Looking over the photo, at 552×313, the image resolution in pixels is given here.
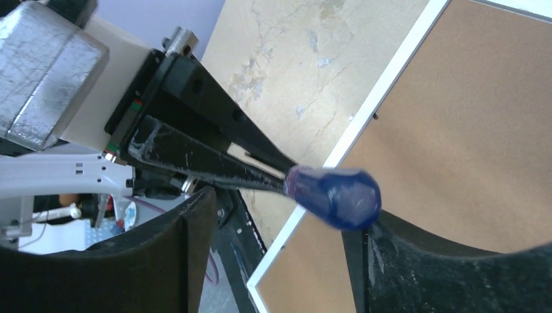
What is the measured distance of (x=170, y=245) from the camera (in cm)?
8.5

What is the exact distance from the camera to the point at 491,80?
0.211 metres

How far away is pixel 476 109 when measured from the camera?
8.54 inches

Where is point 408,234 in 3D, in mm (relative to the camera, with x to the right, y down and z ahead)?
(39, 23, 82)

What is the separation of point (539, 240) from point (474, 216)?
0.039m

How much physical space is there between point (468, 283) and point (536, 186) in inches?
7.76

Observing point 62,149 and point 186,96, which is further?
point 62,149

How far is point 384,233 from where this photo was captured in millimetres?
84

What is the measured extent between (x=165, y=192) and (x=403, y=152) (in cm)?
35.7

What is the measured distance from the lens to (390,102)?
27.3cm

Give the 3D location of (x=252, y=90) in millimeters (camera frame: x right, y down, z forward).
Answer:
(-39, -108, 474)

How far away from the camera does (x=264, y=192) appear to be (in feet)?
1.411

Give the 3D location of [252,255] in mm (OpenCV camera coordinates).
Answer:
(-35, 151, 434)

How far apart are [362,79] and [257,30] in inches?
9.43

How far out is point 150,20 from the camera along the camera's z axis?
22.64 inches

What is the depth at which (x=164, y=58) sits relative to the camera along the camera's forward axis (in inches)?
6.01

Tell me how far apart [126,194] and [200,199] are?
1.170 feet

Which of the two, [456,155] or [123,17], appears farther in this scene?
[123,17]

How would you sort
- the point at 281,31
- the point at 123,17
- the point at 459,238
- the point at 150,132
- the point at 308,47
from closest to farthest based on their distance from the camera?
the point at 150,132 < the point at 459,238 < the point at 308,47 < the point at 281,31 < the point at 123,17

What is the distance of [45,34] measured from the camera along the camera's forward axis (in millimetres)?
87

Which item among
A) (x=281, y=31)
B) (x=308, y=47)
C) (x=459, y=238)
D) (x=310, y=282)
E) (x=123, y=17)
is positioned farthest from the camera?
(x=123, y=17)

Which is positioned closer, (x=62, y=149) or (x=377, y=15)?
(x=377, y=15)

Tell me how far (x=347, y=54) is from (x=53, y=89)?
0.299 m
